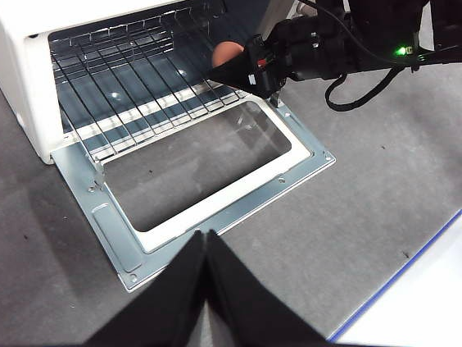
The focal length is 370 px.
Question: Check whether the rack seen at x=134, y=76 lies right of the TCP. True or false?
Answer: False.

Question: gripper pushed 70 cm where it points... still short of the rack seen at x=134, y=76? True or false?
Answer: False.

